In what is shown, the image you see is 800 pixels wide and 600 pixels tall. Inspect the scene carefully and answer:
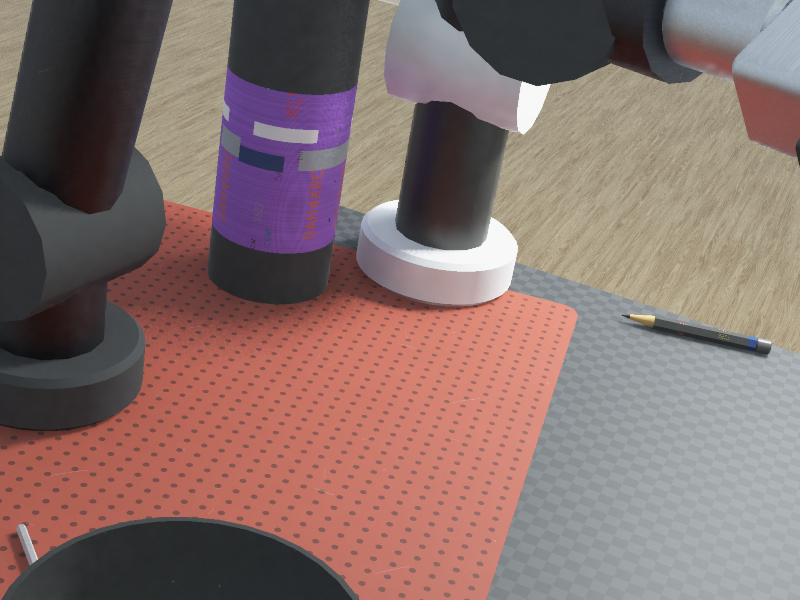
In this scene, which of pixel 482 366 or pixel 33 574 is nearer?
pixel 33 574

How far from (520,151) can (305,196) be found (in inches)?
125.35

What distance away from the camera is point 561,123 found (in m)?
4.302

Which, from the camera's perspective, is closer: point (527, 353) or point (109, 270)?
point (109, 270)

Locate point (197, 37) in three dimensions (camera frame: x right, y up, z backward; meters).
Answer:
(-0.699, 0.906, -4.500)

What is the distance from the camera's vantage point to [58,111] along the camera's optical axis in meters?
0.658

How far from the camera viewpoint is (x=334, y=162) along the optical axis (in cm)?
88.0

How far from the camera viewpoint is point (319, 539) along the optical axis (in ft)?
2.265

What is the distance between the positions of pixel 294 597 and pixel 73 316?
0.234 m

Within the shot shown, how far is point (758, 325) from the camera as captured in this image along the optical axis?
3191 mm

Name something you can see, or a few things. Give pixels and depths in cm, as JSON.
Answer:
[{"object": "pencil", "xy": [704, 333], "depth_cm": 96.3}]

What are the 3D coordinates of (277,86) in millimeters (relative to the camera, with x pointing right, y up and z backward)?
(-79, 137, -837)

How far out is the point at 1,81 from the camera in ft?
12.593

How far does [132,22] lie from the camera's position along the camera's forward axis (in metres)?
0.637

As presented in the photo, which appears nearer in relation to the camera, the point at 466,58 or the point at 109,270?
the point at 109,270

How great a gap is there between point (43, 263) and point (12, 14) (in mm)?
4006

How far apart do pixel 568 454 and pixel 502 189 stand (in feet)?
9.650

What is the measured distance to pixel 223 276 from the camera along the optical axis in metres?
0.912
